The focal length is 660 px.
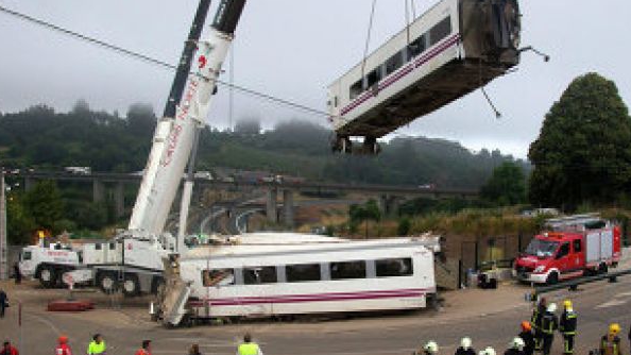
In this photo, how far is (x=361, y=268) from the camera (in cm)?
2256

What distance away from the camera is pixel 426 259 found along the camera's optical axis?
22129 millimetres

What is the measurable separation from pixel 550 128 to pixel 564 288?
28.4 metres

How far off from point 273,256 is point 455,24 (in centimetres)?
1066

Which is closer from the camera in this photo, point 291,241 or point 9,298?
point 291,241

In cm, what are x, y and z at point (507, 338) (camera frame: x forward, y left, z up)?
(1924, -558, -468)

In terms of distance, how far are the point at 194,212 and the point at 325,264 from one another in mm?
44846

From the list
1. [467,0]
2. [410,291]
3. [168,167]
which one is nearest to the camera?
[467,0]

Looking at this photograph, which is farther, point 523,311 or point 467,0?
point 523,311

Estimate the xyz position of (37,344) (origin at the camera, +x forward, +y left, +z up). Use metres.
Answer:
(21.21, 8.98, -5.41)

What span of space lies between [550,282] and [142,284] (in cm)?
1720

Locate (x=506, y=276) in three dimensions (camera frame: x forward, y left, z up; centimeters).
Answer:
(2942, -848, -442)

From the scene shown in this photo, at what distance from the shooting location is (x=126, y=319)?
25.8 m

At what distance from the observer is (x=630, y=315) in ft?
70.2

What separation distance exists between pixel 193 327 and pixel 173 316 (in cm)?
96

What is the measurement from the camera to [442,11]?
55.4ft

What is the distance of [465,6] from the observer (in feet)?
53.3

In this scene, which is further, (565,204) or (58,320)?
(565,204)

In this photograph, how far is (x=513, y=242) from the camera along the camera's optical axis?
33425 millimetres

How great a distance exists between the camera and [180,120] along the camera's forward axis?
1049 inches

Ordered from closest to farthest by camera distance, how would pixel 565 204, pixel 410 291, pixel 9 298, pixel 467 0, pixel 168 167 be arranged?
pixel 467 0 < pixel 410 291 < pixel 168 167 < pixel 9 298 < pixel 565 204

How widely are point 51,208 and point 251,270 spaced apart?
36956 millimetres

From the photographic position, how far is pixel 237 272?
23.5 metres
